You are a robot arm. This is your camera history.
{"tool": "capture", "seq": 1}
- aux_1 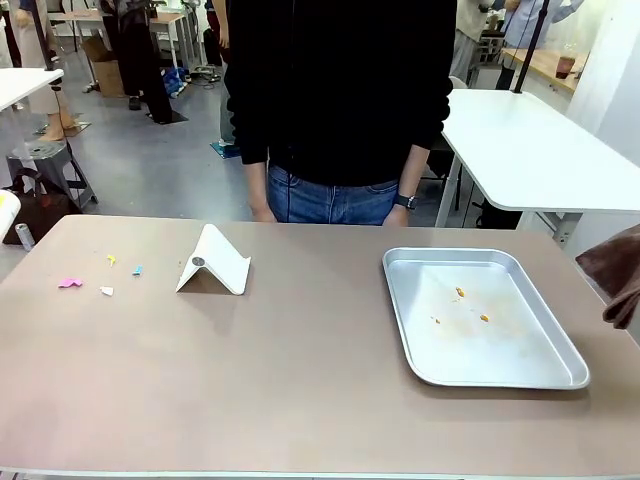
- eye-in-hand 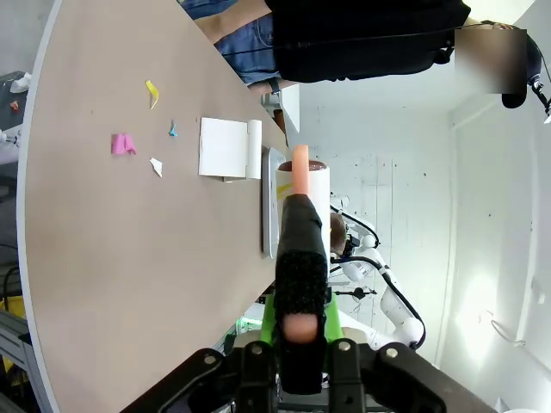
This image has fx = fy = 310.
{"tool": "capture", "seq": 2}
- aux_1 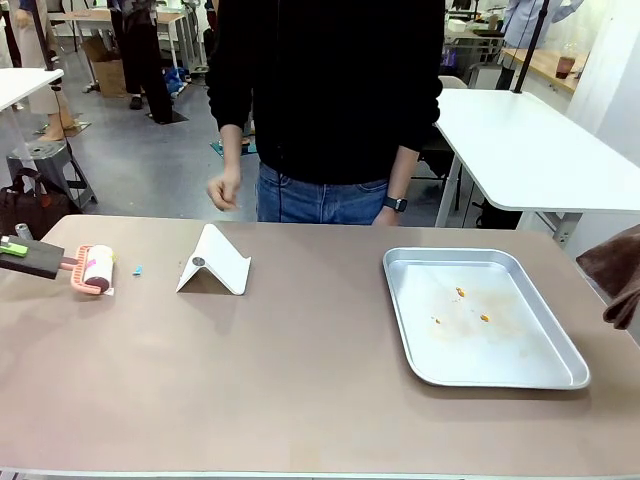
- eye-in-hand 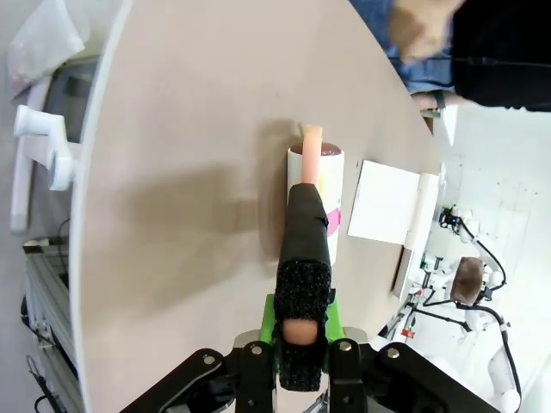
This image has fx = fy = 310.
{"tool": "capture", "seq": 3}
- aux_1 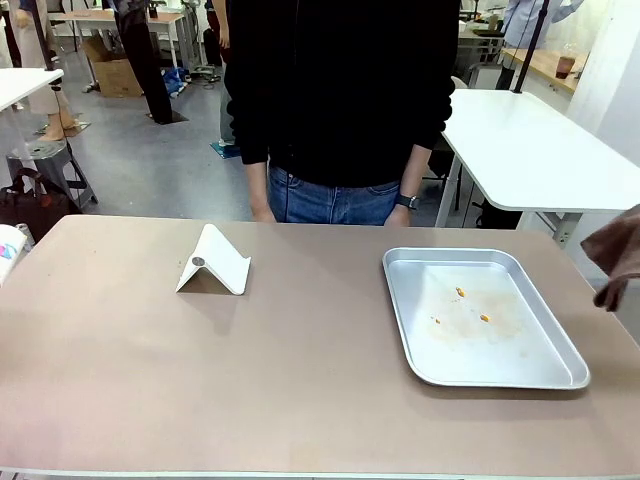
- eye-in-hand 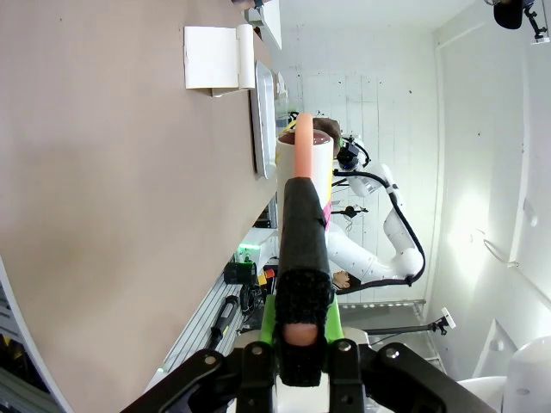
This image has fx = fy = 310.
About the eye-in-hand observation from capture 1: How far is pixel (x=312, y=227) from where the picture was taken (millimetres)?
Pixel (x=312, y=227) is at a depth of 125 millimetres.
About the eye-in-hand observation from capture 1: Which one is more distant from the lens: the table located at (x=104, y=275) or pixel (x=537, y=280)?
Measured from the camera, the farther of the table located at (x=104, y=275) and pixel (x=537, y=280) is pixel (x=537, y=280).
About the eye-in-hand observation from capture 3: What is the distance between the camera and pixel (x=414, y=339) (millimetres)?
Pixel (x=414, y=339) has a depth from the camera of 3535 millimetres.
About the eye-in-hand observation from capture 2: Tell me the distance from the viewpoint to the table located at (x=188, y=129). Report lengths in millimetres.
Relative to the camera, the table located at (x=188, y=129) sits at a depth of 174 millimetres.
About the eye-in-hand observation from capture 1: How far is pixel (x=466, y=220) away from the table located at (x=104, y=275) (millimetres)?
The real-world distance between pixel (x=466, y=220) and the table located at (x=104, y=275) is approximately 3743 millimetres.
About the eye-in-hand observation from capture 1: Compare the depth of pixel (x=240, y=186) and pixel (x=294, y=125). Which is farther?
When pixel (x=240, y=186) and pixel (x=294, y=125) are compared by camera distance, the farther is pixel (x=294, y=125).
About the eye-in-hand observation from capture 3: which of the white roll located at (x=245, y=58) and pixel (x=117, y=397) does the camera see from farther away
Of the white roll located at (x=245, y=58) and pixel (x=117, y=397), the one sitting further away is the white roll located at (x=245, y=58).
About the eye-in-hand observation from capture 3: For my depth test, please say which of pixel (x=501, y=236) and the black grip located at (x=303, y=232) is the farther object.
Of pixel (x=501, y=236) and the black grip located at (x=303, y=232), the one farther from the camera is pixel (x=501, y=236).
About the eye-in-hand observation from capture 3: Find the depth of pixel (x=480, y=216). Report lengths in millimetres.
The photo places pixel (x=480, y=216) at a depth of 2589 millimetres.
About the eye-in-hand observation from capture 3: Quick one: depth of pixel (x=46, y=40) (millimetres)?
The distance from the camera to pixel (x=46, y=40) is 167 millimetres.
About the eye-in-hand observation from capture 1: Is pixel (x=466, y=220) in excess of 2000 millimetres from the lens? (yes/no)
Yes.
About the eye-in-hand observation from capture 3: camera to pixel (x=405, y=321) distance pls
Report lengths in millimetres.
Measured from the camera, pixel (x=405, y=321) is 3956 millimetres away.
